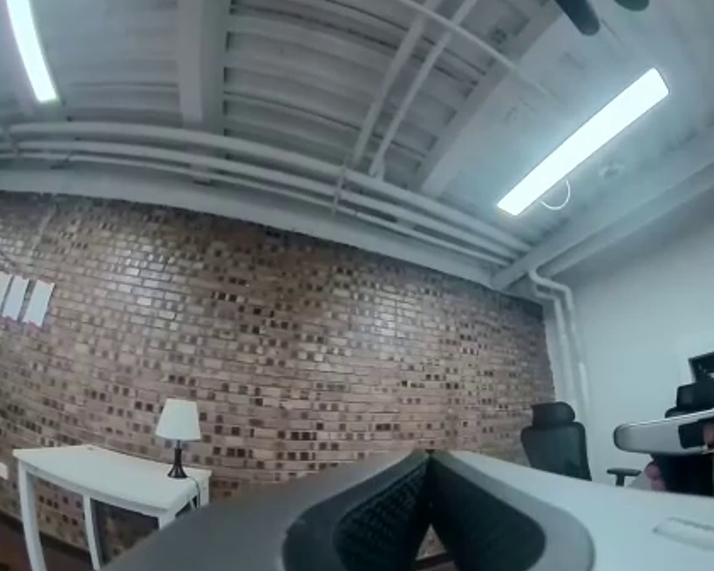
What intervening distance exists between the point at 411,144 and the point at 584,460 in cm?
260.4

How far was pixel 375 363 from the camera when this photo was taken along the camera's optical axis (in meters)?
1.701

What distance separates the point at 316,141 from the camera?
1916 mm

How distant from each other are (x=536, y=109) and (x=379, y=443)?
252.0 cm

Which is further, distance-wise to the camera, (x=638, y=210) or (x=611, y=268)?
(x=611, y=268)

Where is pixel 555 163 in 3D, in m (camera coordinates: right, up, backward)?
(1.060, 0.748, -1.120)

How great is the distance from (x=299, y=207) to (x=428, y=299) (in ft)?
4.196

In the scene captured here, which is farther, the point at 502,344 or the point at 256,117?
the point at 502,344

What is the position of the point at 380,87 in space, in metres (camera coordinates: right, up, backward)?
(0.073, 1.110, -1.285)

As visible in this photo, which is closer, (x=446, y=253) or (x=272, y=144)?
(x=272, y=144)

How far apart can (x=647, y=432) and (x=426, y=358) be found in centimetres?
179.8

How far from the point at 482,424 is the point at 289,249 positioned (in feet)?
6.610

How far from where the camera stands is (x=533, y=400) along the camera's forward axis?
1.888 metres

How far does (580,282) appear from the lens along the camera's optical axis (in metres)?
1.978

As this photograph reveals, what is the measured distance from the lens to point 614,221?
1.313m

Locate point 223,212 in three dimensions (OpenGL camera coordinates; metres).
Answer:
(-1.001, 0.547, -1.896)

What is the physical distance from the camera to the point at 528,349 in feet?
7.021

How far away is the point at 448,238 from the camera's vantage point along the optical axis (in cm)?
227.2

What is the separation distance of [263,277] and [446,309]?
1.439m

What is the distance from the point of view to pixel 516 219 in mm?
2254

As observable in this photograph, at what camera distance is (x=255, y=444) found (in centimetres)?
130.4
